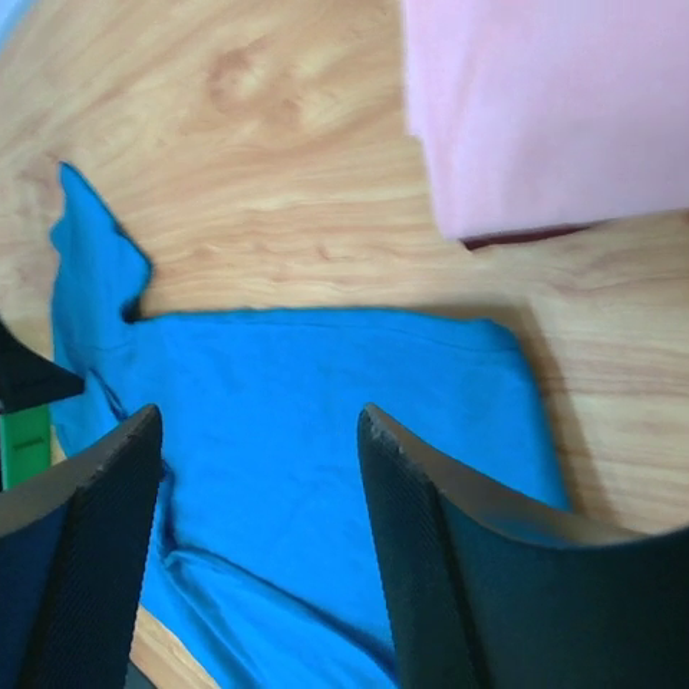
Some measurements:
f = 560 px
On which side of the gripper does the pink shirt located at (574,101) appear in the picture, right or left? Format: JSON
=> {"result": "right"}
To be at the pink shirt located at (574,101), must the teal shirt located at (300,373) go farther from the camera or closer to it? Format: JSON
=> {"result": "closer"}
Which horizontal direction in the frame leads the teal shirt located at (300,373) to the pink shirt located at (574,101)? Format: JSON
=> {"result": "right"}
